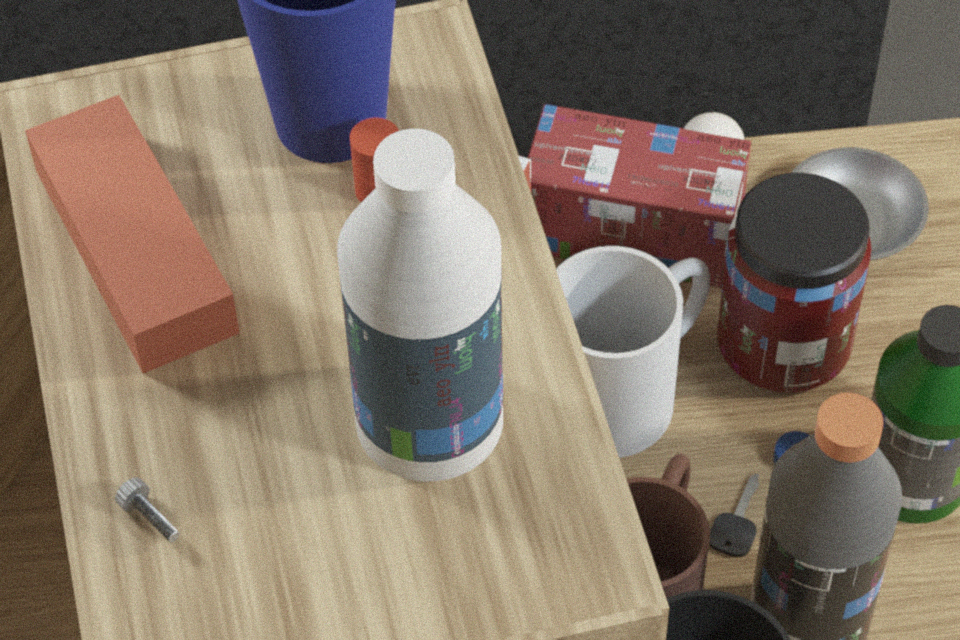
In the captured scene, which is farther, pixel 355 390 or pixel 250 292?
pixel 250 292

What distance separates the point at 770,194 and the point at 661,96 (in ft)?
2.081

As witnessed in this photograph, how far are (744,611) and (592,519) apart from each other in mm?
190

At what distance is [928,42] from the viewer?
2.378 meters

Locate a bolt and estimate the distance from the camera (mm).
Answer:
(138, 500), 959 mm

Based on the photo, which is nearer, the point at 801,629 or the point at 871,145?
the point at 801,629

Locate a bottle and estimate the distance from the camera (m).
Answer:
[829,526], 1.083 m

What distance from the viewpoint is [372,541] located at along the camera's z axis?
3.140 ft

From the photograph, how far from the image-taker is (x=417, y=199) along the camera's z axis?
84.7cm

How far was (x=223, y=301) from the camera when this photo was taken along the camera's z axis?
39.29 inches

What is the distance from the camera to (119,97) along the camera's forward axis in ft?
3.496

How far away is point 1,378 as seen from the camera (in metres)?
1.227

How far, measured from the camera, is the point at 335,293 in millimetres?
1033

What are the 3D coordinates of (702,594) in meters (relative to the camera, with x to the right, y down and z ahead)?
(0.109, 0.135, 1.122)

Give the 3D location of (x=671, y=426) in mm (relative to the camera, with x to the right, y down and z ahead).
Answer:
(109, 61, 1301)

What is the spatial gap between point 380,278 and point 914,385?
1.332ft

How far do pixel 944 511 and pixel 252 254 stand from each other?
0.437 metres

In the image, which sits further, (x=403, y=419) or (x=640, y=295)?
(x=640, y=295)

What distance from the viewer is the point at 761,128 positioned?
1.924 m
